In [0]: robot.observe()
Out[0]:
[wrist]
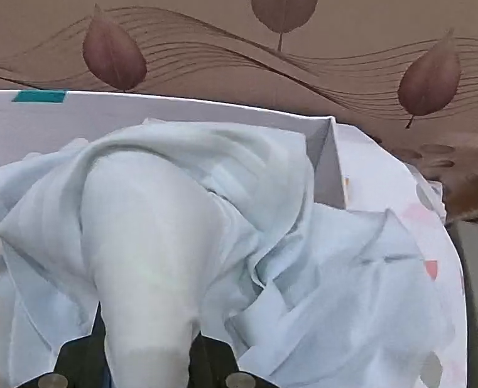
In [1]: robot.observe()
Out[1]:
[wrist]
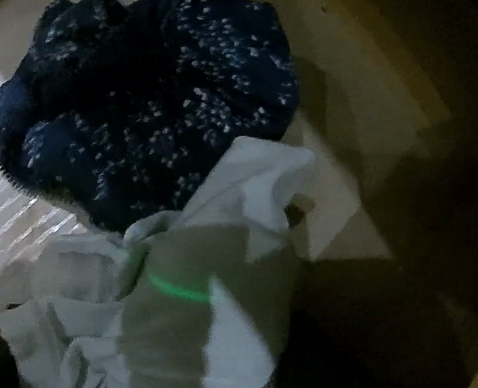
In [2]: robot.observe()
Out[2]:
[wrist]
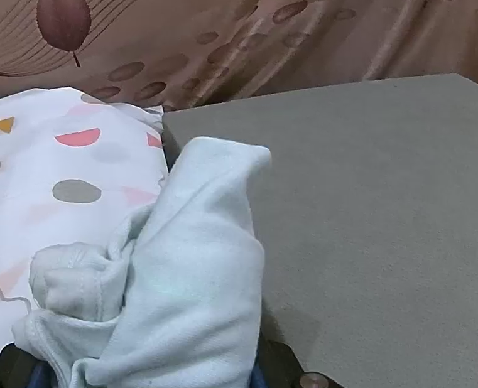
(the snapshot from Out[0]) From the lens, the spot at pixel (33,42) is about 30 cm away.
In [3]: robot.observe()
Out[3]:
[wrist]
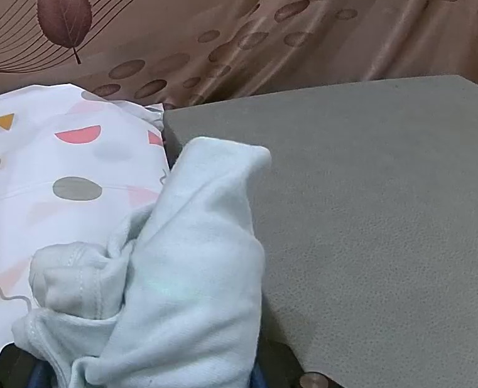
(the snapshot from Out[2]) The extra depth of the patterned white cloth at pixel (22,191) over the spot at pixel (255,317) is 13 cm.
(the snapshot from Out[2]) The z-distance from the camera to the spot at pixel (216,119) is 39 cm.
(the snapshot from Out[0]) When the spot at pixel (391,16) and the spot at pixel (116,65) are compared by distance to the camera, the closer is the spot at pixel (391,16).
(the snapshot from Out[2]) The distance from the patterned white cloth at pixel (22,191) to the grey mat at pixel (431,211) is 28 cm.
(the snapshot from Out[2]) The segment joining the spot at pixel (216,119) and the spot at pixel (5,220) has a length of 24 cm.
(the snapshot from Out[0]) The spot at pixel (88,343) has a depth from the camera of 8 cm.
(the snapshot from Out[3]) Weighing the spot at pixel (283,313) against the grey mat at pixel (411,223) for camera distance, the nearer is the spot at pixel (283,313).
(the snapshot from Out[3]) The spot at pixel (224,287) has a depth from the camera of 9 cm.
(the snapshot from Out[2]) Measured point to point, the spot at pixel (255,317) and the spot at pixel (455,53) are 62 cm apart.
